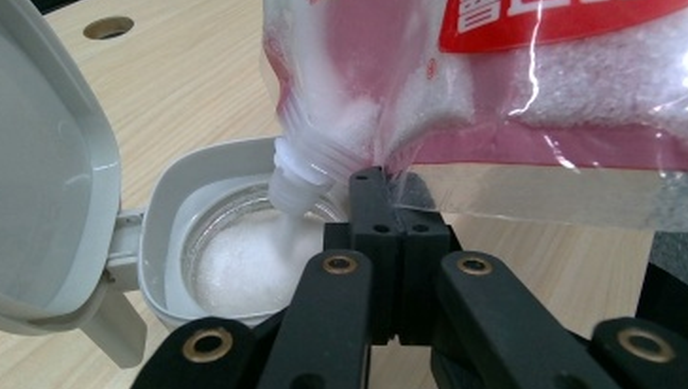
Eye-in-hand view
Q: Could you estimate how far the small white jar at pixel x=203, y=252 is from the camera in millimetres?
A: Approximately 151 millimeters
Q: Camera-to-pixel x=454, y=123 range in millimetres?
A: Approximately 86 millimeters
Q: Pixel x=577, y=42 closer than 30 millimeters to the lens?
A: No
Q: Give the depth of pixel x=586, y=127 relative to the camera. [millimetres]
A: Approximately 71 millimeters
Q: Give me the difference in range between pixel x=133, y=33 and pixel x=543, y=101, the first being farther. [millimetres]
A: Approximately 349 millimeters
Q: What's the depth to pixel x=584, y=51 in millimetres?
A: Approximately 71 millimeters
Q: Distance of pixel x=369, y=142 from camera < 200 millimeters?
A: Yes
